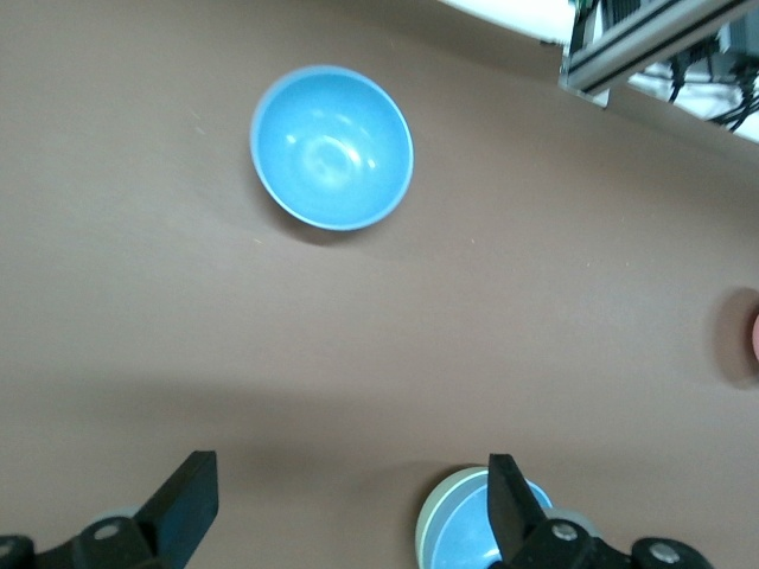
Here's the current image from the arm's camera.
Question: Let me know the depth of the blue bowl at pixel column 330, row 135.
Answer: The camera is 41.4 cm from the blue bowl at pixel column 330, row 135.

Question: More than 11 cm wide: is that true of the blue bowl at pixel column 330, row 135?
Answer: Yes

